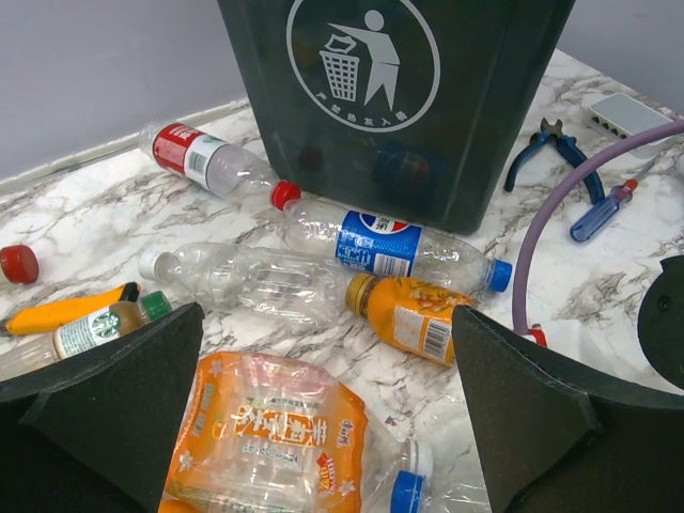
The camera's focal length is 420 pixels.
**Question:** How much distance separates the camera from the spot at pixel [41, 413]? Answer in a sentence.
**Answer:** From where the picture was taken, the spot at pixel [41, 413] is about 7.1 cm away.

**Question:** Range to the spot at pixel [279, 228]? Answer in a sentence.
**Answer:** The spot at pixel [279, 228] lies at roughly 48.8 cm from the camera.

**Question:** Are the camera and the spot at pixel [316, 59] separated by more than 44 cm? Write 1 for yes and 0 for no.
**Answer:** 0

**Question:** how far away is the spot at pixel [88, 241] from the camera in this shot
Use a full sentence.
**Answer:** The distance between the camera and the spot at pixel [88, 241] comes out to 48.8 cm.

**Question:** distance the spot at pixel [41, 413] and the spot at pixel [315, 153]
Answer in a sentence.
**Answer:** The distance of the spot at pixel [41, 413] from the spot at pixel [315, 153] is about 40.2 cm.

